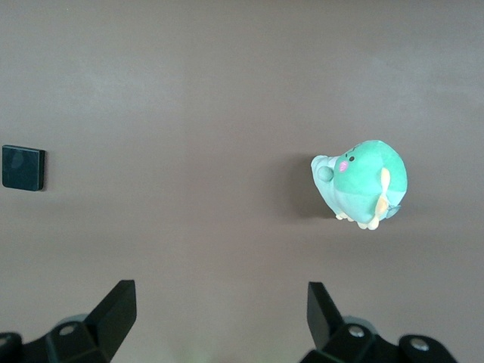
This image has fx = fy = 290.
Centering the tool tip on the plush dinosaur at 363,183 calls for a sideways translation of 0.18 m right.
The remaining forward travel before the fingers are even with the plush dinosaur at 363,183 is 0.25 m.
